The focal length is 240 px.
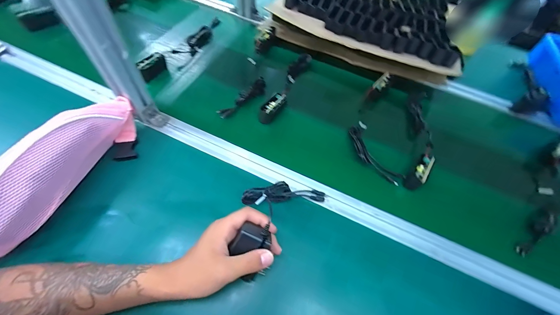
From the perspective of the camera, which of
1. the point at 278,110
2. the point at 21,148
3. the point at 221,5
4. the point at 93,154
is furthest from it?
the point at 221,5

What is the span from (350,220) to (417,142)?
0.280 metres

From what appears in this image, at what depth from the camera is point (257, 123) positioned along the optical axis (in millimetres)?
514

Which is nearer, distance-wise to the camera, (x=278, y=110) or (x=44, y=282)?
(x=44, y=282)

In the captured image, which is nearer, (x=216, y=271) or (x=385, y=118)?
(x=216, y=271)

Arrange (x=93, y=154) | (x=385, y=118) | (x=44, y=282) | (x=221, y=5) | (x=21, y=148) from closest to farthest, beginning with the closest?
(x=44, y=282)
(x=21, y=148)
(x=93, y=154)
(x=385, y=118)
(x=221, y=5)

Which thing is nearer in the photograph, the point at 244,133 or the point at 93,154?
the point at 93,154

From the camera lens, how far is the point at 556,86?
0.609 m

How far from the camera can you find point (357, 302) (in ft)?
1.171

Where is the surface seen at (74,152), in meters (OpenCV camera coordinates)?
(-0.308, -0.007, 0.358)

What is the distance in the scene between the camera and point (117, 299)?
27.8 cm

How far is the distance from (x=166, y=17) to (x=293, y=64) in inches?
19.15

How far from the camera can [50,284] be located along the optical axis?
27.1cm

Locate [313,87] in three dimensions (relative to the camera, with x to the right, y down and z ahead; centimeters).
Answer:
(9.7, -20.3, 69.4)

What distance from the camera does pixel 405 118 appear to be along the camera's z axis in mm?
570

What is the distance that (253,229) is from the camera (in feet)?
1.048

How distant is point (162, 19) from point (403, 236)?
891mm

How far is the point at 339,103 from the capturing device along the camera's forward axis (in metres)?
0.676

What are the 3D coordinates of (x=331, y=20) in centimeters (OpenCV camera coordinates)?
(13.3, -35.2, 61.4)

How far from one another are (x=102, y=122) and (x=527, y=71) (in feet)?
3.537

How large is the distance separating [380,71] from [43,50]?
0.906m

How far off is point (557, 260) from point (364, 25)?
0.747 m

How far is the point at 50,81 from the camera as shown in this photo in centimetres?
57.3
